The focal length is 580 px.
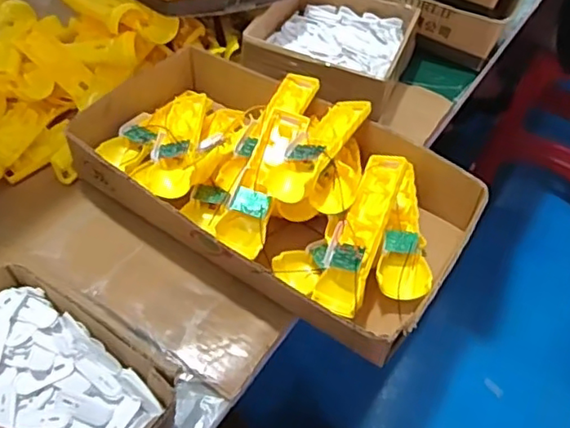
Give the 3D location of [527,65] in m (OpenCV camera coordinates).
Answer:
(0.622, -0.381, 1.499)

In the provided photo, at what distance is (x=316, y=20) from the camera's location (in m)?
0.874

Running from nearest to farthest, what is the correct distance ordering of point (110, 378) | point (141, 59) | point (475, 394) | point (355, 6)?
1. point (110, 378)
2. point (141, 59)
3. point (355, 6)
4. point (475, 394)

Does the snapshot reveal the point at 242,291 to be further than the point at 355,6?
No

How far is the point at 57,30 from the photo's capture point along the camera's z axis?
79.5cm

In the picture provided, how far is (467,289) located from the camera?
1499 millimetres

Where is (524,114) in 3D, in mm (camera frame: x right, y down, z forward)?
(638, -264, 1551)

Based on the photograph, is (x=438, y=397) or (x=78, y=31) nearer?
(x=78, y=31)

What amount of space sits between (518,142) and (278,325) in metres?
1.236

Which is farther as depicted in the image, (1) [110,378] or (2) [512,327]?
(2) [512,327]

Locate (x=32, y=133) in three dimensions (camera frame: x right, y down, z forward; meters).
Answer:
(-0.302, -0.096, 0.698)

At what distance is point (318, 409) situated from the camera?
1163 mm

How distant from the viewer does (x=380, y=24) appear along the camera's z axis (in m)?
0.855

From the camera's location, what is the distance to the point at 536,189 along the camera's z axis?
1.612 m

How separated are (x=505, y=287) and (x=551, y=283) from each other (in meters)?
0.127

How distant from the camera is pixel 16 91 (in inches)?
28.62

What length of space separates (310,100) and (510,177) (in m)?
1.110

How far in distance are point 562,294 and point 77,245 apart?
51.73 inches

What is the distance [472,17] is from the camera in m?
0.830

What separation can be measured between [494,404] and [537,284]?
40.6 cm

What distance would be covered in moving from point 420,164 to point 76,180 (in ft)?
1.302

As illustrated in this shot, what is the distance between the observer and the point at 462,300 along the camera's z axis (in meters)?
1.466

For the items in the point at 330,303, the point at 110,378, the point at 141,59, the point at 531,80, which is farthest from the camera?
the point at 531,80
